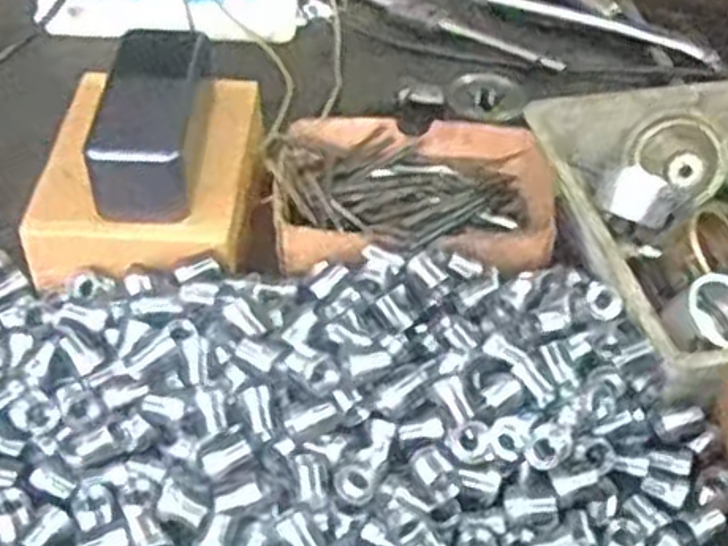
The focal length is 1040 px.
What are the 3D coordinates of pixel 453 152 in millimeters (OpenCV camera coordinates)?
(60, -80, 696)

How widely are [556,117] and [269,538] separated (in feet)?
1.127

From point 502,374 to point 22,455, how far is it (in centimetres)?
24.5

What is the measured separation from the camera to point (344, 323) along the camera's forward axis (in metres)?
0.541

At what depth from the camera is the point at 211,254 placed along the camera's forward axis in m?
0.600

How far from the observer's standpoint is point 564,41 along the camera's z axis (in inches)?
35.24

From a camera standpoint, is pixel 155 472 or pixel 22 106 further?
pixel 22 106

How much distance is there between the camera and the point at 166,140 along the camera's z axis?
61.5cm

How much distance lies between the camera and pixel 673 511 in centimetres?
51.0

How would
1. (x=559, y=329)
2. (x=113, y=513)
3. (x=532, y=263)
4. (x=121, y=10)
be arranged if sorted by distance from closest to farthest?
1. (x=113, y=513)
2. (x=559, y=329)
3. (x=532, y=263)
4. (x=121, y=10)

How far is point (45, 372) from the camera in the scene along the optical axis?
558 mm

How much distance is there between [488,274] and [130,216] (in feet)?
0.692

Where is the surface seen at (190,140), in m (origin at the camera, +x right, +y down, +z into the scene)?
(-0.105, -0.081, 0.642)

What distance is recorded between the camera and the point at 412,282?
588 millimetres

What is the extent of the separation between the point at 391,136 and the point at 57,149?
21.1 cm

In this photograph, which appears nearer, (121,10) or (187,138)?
(187,138)

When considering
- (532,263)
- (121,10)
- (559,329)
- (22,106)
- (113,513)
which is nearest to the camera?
(113,513)

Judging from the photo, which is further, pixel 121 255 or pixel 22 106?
pixel 22 106

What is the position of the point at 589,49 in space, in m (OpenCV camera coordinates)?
(0.193, -0.191, 0.884)

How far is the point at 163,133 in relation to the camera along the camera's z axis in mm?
617

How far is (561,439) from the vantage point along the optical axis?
0.511m

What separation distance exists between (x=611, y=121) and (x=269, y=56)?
297mm

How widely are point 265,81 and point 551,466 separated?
0.455 metres
